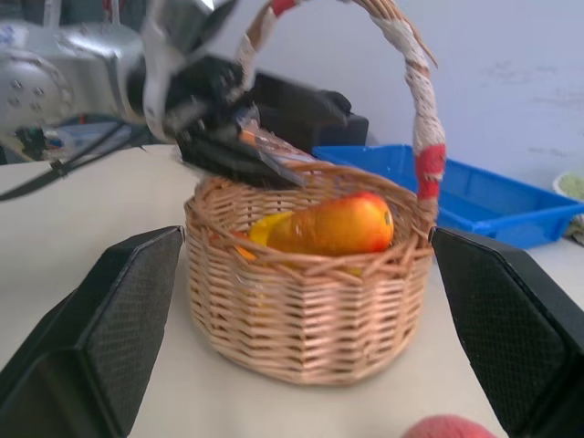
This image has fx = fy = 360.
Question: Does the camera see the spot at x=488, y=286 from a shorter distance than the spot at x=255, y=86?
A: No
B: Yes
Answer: B

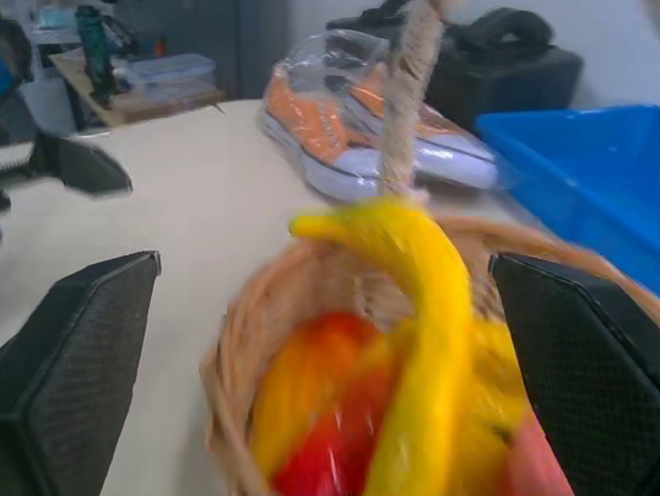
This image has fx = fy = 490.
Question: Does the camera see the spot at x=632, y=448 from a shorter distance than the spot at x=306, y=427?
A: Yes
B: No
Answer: A

